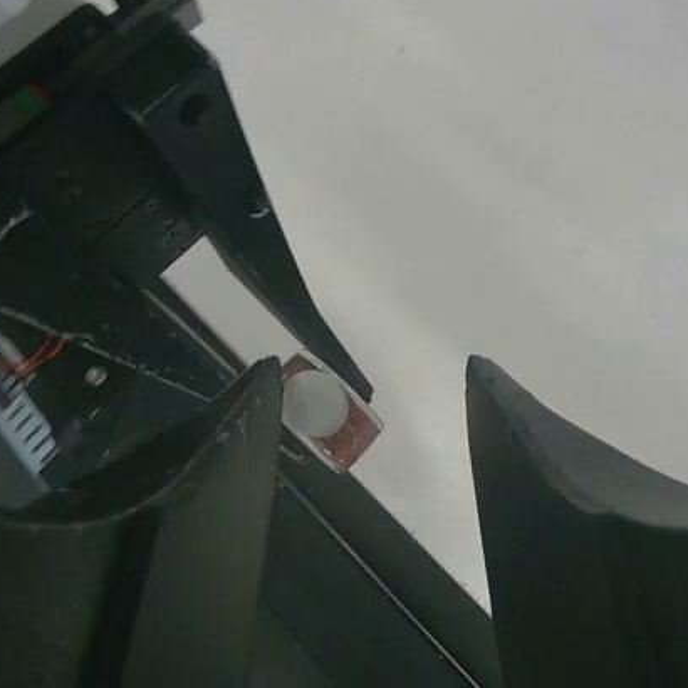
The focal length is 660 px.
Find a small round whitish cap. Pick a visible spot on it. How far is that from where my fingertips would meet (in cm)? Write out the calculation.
Where the fingertips would meet: at (373, 371), depth ≈ 14.9 cm
Small round whitish cap: at (316, 398), depth ≈ 17.6 cm
Forward = object depth − fingertip depth = 17.6 − 14.9 = 2.7 cm
Right of the fingertips ≈ -1.6 cm
Down from the fingertips ≈ 1.1 cm
Total distance = √(forward² + right² + down²) = √(2.7² + (-1.6)² + 1.1²) = 3.3 cm
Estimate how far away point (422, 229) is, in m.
0.50
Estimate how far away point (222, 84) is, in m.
0.14
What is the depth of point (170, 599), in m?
0.07
